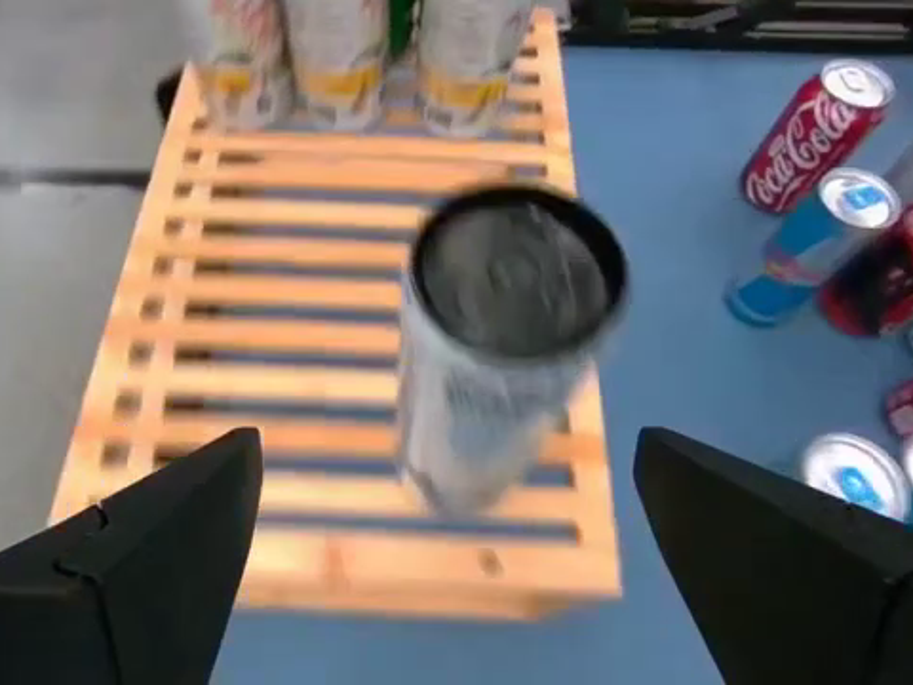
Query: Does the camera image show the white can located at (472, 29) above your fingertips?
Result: yes
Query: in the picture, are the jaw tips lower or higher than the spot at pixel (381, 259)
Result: lower
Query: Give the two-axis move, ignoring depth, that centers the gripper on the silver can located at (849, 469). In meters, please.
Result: right 0.239 and down 0.120
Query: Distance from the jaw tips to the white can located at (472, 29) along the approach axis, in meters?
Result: 0.241
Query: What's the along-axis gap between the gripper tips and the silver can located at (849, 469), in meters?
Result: 0.193
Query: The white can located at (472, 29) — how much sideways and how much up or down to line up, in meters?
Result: right 0.029 and up 0.100
